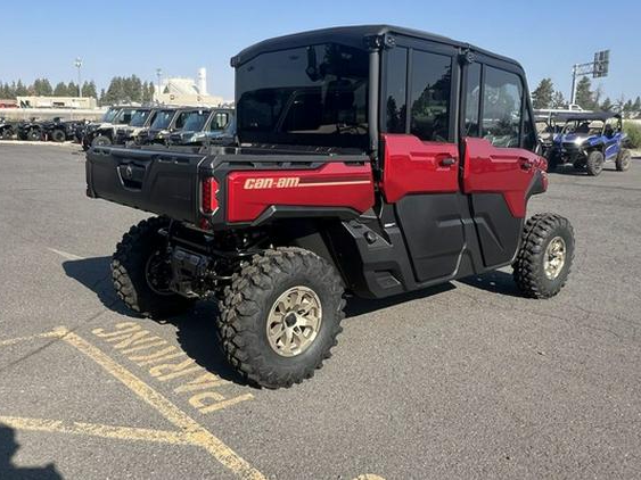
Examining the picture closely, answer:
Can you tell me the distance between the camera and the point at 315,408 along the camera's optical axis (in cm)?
361

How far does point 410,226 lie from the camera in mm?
4506

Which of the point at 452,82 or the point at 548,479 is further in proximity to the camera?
the point at 452,82

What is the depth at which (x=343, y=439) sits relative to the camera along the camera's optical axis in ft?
10.7

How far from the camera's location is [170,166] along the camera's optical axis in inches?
141

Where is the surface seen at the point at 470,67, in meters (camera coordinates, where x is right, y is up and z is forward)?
(1.21, 1.39, 4.84)

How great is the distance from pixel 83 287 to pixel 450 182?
12.2 feet

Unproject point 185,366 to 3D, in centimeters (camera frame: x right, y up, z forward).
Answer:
(-95, -89, 416)

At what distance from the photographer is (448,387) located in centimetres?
396

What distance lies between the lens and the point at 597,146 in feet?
67.9

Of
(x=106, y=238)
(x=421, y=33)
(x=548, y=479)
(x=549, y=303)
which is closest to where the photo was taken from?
(x=548, y=479)

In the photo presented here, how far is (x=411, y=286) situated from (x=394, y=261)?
344 mm

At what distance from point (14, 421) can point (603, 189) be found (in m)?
16.5

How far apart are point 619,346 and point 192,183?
11.8 feet

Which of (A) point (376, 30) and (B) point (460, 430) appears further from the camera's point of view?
(A) point (376, 30)

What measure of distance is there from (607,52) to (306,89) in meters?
51.6

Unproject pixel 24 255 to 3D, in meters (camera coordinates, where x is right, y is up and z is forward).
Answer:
(-3.62, -0.19, 7.16)

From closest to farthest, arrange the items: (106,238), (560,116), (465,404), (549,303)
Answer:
1. (465,404)
2. (549,303)
3. (106,238)
4. (560,116)

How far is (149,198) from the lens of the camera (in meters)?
3.81

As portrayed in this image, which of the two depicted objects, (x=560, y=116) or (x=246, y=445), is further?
(x=560, y=116)

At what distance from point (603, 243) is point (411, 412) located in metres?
6.69

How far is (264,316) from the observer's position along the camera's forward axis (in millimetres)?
3708

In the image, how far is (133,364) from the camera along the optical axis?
414 cm
